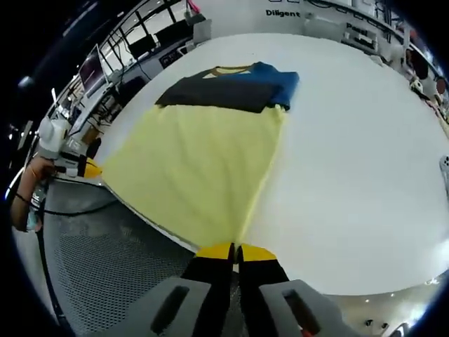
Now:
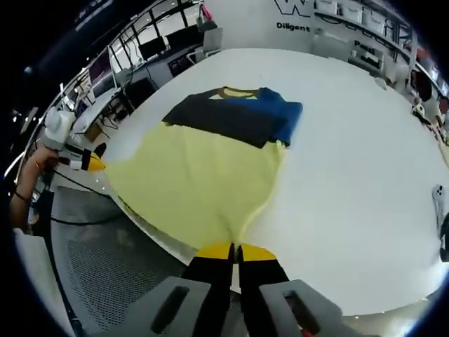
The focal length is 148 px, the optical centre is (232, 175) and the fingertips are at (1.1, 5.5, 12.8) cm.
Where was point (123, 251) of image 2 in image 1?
[117, 241]
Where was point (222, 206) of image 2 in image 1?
[219, 180]
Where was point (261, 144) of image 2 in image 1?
[259, 109]
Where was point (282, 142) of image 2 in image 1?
[281, 105]
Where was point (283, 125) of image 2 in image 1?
[279, 91]
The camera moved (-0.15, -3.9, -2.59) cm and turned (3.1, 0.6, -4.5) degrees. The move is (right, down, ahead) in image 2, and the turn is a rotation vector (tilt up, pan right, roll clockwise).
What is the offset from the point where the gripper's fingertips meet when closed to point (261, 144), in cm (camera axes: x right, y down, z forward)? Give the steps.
Match in image 1: (259, 109)
Lens distortion: too large to triangulate
Estimated depth ~ 27.0 cm
Right of the camera ~ 5.3 cm
Down from the camera ~ -5.9 cm
Offset = (right, down, depth) - fingertips = (5.3, -5.9, 27.0) - (1.1, 5.5, 12.8) = (4.2, -11.4, 14.2) cm
If I closed now, would that point be between the fingertips? no
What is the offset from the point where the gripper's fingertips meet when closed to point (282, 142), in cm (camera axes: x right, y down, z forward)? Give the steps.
Match in image 1: (281, 105)
Lens distortion: too large to triangulate
Estimated depth ~ 26.2 cm
Right of the camera ~ 9.3 cm
Down from the camera ~ -6.3 cm
Offset = (right, down, depth) - fingertips = (9.3, -6.3, 26.2) - (1.1, 5.5, 12.8) = (8.2, -11.8, 13.4) cm
If I closed now, would that point be between the fingertips? no
